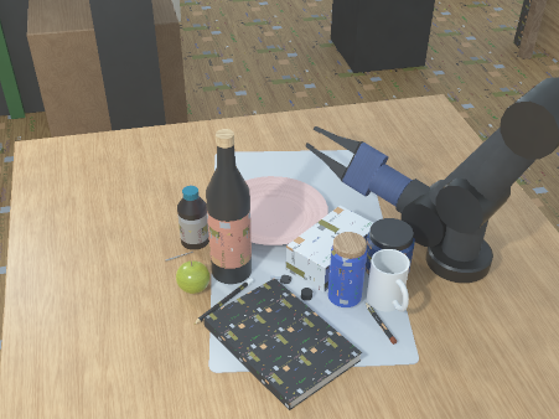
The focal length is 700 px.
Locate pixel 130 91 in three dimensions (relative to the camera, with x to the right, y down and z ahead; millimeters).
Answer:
(-461, -366, 2211)

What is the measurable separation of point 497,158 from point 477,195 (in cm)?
8.0

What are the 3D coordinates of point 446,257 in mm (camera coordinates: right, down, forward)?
(317, 90, 1305)

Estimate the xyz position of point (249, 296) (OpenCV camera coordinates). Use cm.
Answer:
(-5.3, 15.6, 123.7)

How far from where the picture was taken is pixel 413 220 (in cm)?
132.7

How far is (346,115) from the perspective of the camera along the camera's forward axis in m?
1.774

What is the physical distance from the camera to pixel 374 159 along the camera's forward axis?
4.544 feet

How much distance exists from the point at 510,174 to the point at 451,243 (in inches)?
7.83

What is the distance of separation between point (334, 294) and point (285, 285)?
4.11 inches

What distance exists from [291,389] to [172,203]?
55.7cm

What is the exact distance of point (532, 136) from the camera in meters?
1.053

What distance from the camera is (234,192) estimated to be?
3.852 feet

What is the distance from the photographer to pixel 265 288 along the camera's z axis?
1255mm

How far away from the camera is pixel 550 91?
3.459ft

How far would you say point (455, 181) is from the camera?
47.79 inches

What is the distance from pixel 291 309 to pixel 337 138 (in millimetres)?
398

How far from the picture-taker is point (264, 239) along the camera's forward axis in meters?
1.374
